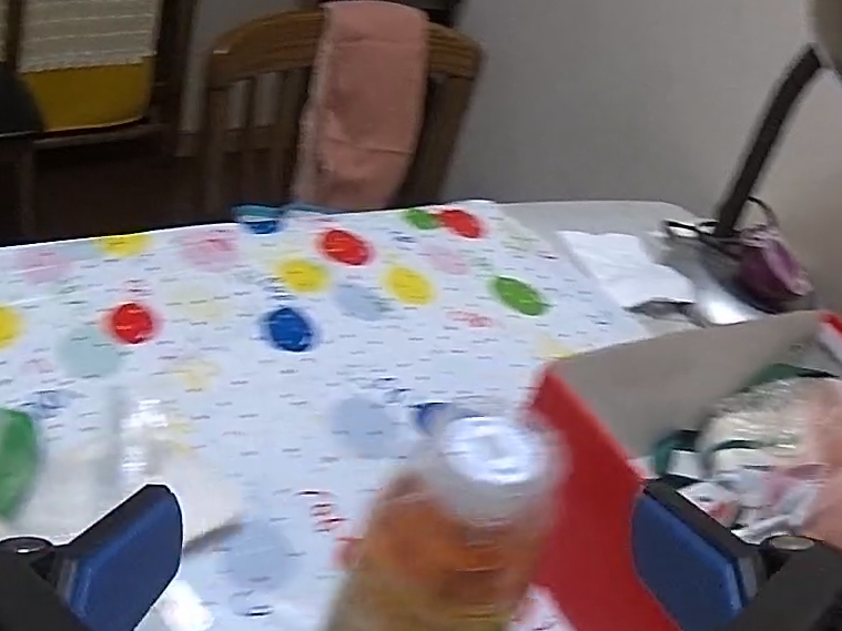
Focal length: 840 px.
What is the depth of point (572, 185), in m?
1.116
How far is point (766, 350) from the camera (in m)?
0.536
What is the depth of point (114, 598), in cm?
11.0
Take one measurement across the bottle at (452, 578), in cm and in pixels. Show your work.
Real span ≈ 6.4 cm
Endpoints: (347, 541), (526, 604)
Span in pixels = √((526 - 347)² + (604 - 541)²) = 190 px
